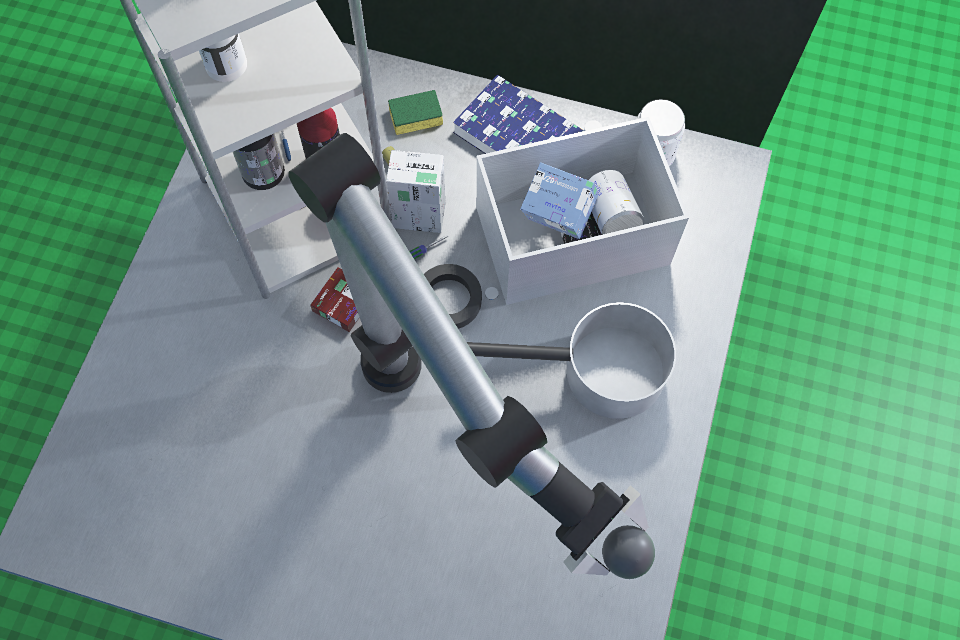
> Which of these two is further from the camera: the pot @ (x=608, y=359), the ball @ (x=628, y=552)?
the pot
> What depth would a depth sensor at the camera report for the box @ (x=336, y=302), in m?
1.79 meters
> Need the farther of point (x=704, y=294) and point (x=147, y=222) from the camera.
point (x=147, y=222)
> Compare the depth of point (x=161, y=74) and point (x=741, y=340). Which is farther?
point (x=741, y=340)
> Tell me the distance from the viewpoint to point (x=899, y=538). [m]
2.28 meters
